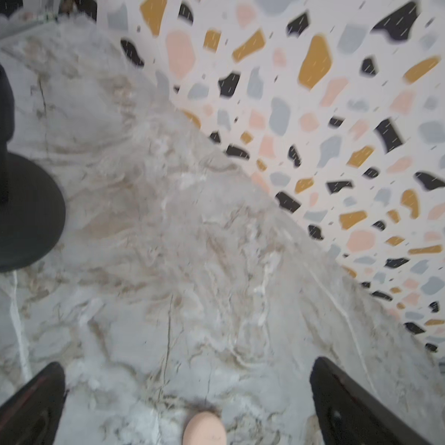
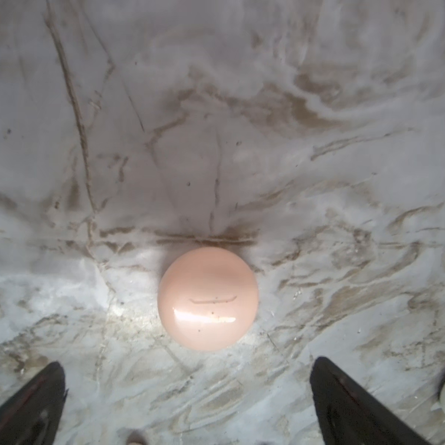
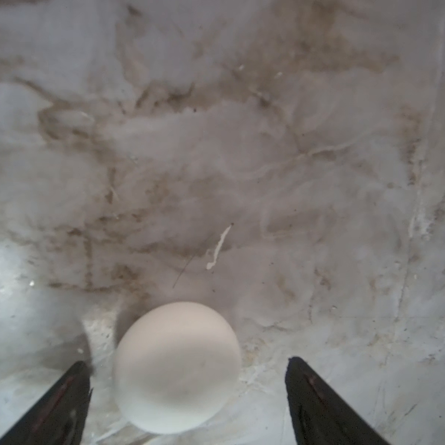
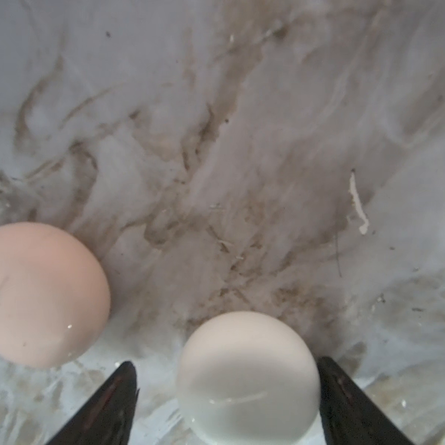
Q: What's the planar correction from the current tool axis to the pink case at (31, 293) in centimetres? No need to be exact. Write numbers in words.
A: six centimetres left, four centimetres up
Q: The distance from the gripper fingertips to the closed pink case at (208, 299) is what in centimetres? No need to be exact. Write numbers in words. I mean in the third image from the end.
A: three centimetres
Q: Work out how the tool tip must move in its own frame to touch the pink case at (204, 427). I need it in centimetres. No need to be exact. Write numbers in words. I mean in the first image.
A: two centimetres right, twenty-one centimetres down, nine centimetres forward
